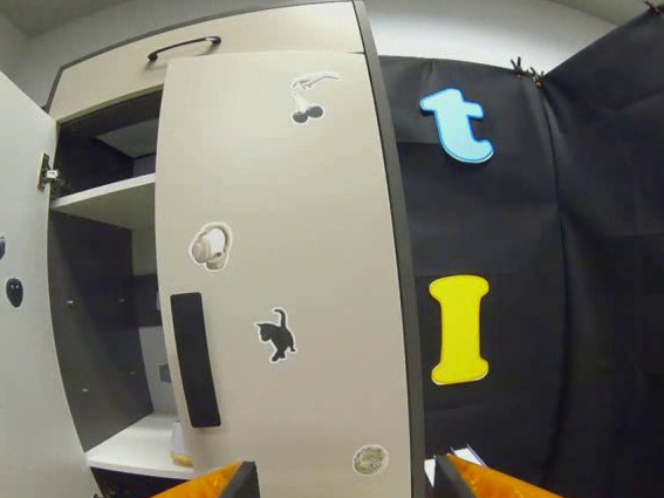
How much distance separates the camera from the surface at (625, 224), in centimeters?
Approximately 73.5 centimeters.
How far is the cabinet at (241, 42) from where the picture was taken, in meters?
About 0.461 meters.
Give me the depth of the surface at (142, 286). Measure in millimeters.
Roughly 719 millimeters from the viewpoint.
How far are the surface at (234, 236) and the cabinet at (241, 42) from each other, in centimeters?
I get 33.9 centimeters.
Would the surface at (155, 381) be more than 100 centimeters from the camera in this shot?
No
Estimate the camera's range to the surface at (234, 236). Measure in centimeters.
The camera is 38.5 centimeters from the surface at (234, 236).
